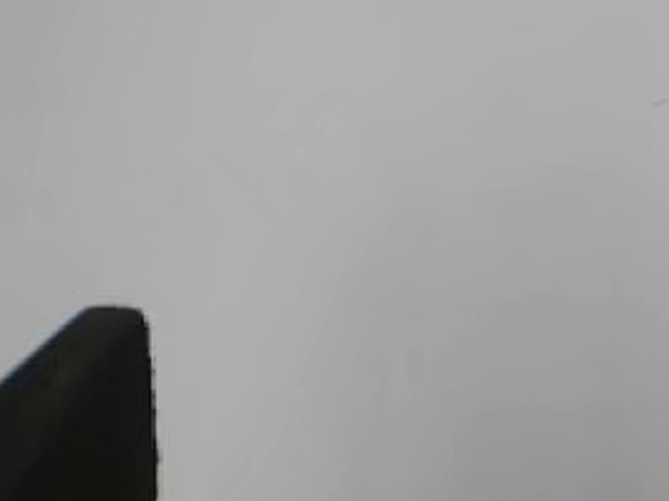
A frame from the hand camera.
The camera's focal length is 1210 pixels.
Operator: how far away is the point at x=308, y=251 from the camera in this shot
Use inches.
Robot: 13.6 inches
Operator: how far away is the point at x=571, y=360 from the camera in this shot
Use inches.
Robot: 12.8 inches
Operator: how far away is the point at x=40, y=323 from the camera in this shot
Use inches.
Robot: 13.3 inches
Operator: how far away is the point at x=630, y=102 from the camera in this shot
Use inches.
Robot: 14.2 inches
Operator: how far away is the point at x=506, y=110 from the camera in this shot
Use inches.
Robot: 14.2 inches
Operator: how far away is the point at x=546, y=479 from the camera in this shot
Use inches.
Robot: 12.3 inches
